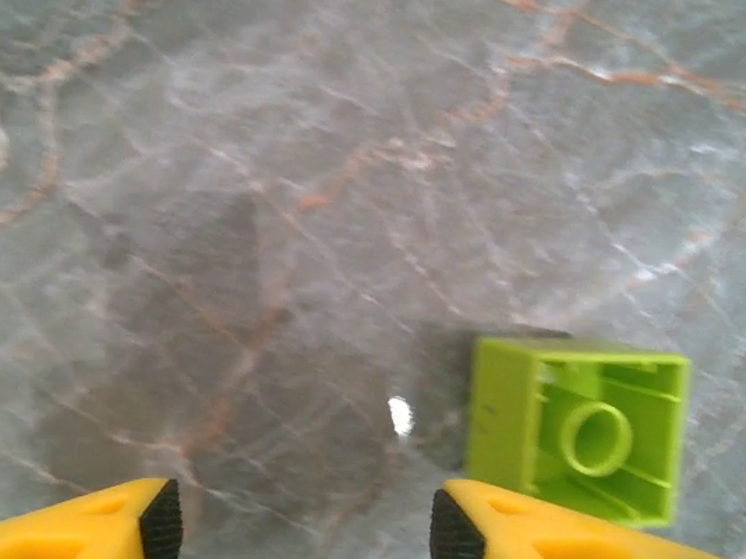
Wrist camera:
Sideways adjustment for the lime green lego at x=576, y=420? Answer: right by 50 mm
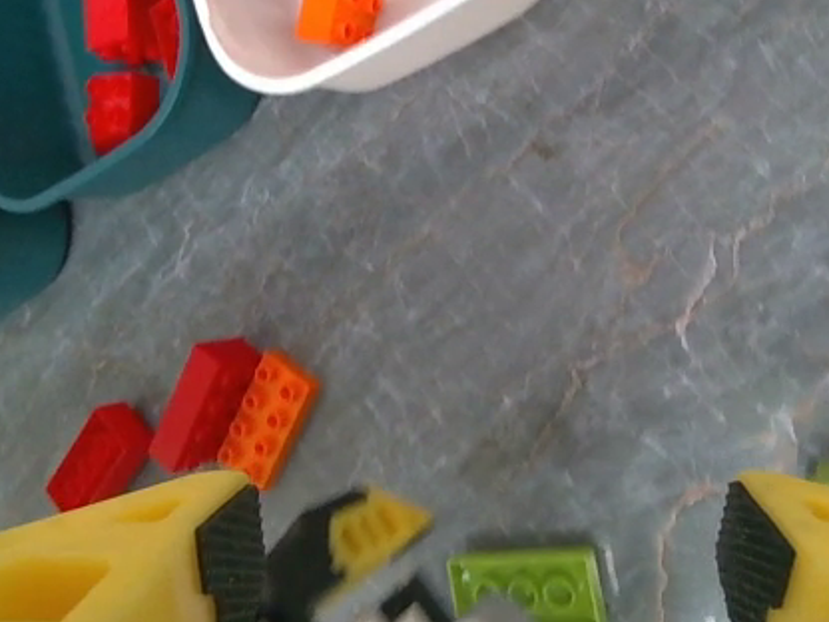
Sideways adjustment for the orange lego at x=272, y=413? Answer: left by 103 mm
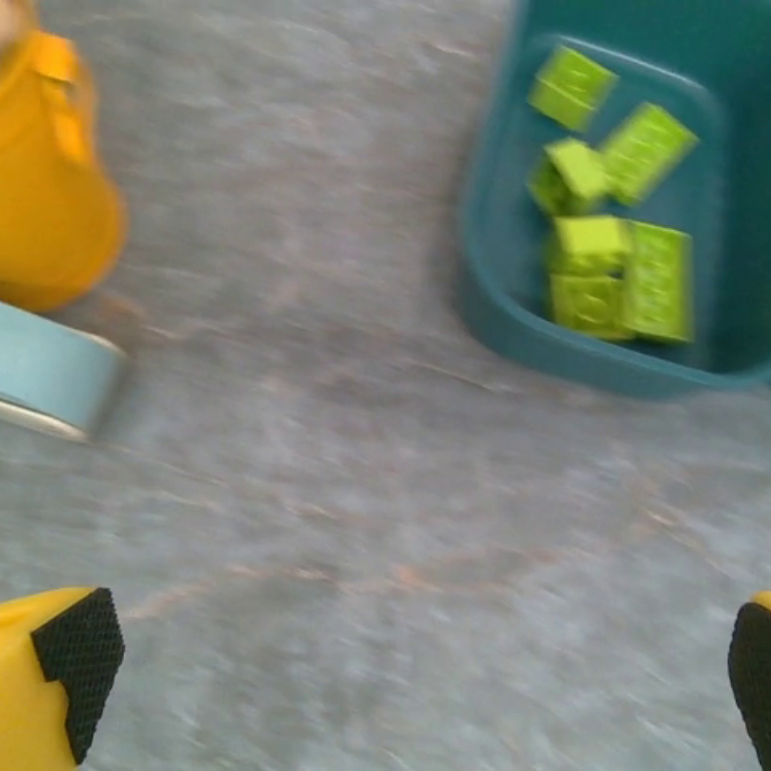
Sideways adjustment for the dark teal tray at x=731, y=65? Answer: right by 177 mm
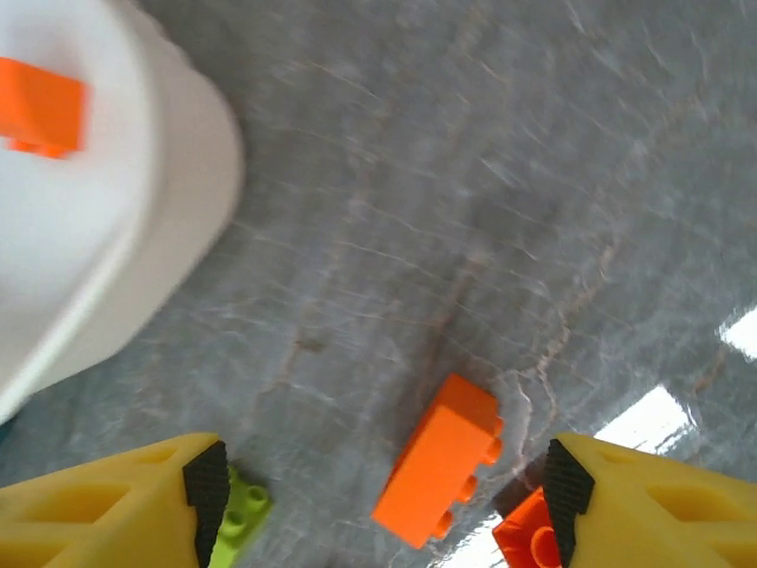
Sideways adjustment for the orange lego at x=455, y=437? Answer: right by 22 mm
